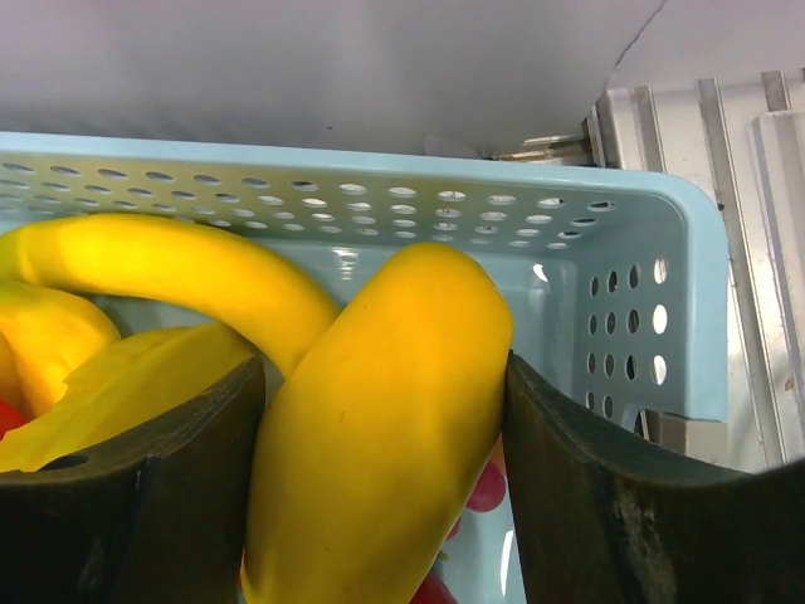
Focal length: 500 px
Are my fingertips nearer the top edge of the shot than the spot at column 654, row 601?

yes

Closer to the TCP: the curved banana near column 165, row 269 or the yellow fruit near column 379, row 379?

the yellow fruit

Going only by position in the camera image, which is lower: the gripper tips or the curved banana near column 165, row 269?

the gripper tips

